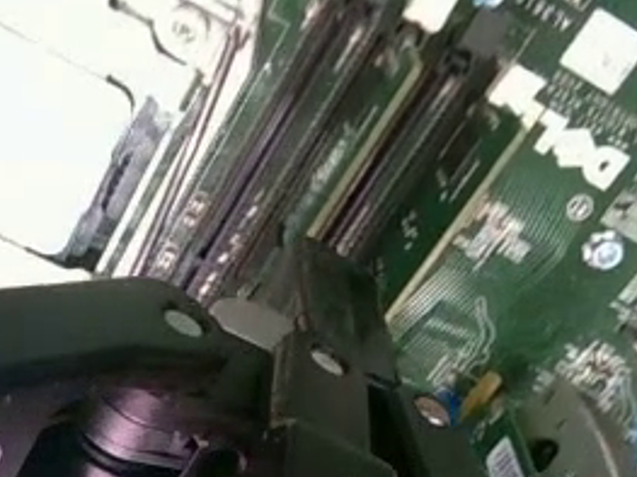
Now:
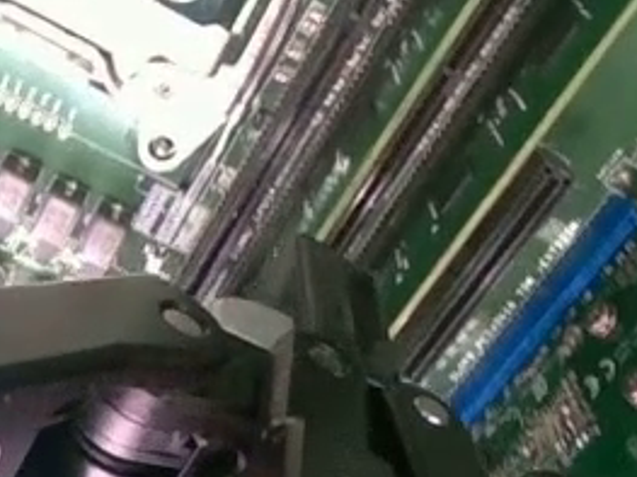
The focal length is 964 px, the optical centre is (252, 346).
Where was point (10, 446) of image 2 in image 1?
on the gripper
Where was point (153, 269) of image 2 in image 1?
hidden
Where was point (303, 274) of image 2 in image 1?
on the gripper
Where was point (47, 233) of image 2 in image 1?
out of view
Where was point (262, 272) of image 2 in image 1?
hidden
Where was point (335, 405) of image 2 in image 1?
on the gripper
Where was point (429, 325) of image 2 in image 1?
out of view
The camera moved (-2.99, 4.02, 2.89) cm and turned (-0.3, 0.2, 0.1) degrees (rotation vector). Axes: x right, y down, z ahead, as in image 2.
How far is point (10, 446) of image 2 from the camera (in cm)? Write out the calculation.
Match in image 1: it moves with the camera, so can't triangulate
Estimated depth ≈ 10.0 cm
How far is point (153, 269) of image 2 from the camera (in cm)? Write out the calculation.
Match in image 1: hidden, so can't triangulate
Estimated depth ≈ 20.4 cm
